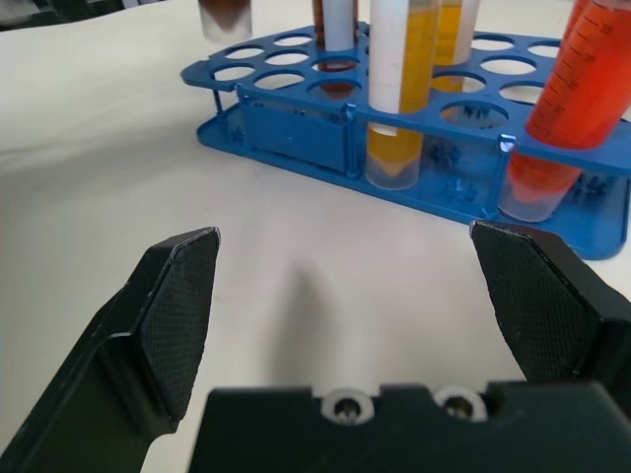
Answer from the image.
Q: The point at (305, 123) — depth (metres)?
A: The depth is 0.192 meters.
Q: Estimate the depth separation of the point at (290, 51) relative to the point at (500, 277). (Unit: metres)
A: Just about 0.159 meters.
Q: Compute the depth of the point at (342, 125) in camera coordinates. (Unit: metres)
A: Its depth is about 0.183 meters.
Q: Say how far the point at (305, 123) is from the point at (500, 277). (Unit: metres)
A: Just about 0.131 meters.
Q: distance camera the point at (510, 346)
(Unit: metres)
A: Roughly 0.084 meters.
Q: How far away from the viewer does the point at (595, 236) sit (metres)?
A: About 0.162 meters.
